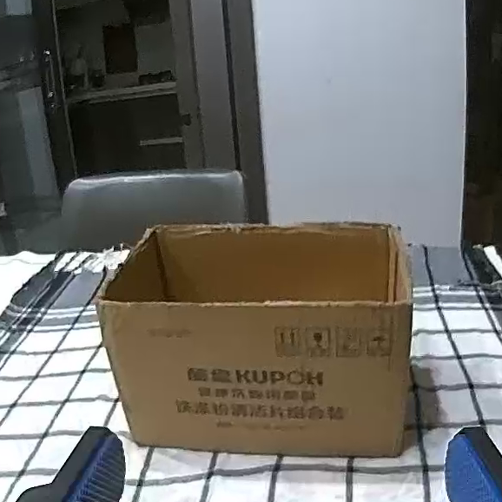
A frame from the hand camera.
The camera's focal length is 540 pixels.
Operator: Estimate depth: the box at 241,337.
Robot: I'd say 37.6 cm.
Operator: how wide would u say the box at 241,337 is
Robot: Around 22.7 cm across.
